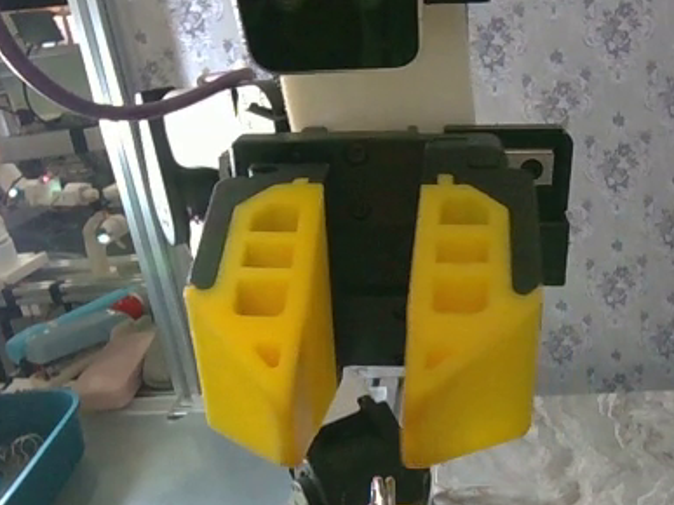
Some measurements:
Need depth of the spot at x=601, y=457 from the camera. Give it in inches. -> 23.2
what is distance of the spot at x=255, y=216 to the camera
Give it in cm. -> 15.5
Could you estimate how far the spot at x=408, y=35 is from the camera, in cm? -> 15.6
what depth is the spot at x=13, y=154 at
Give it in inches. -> 34.9
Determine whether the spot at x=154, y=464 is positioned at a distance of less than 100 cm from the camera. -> yes
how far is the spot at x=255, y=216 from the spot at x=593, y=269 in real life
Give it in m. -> 0.619
